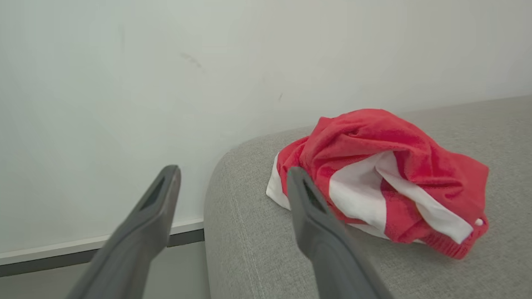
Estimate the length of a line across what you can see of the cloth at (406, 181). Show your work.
Actual span: about 18.7 cm
Endpoints: (289, 145), (484, 205)
Span in the image = sqrt((484 - 289)^2 + (205 - 145)^2) = 204 px
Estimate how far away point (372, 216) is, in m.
0.179
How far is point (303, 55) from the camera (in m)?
0.507
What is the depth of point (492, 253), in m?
0.191
